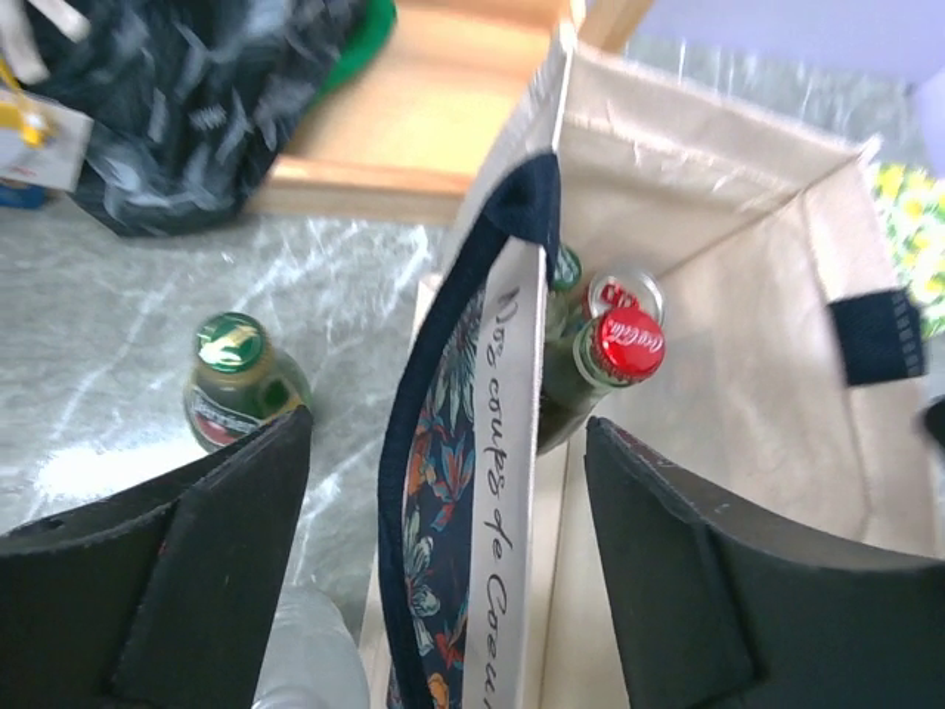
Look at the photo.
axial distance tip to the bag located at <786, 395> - 8.1 cm
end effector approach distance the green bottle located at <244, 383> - 5.5 cm
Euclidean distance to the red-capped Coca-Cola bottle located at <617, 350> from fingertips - 7.8 cm
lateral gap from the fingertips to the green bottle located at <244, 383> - 8.5 cm left
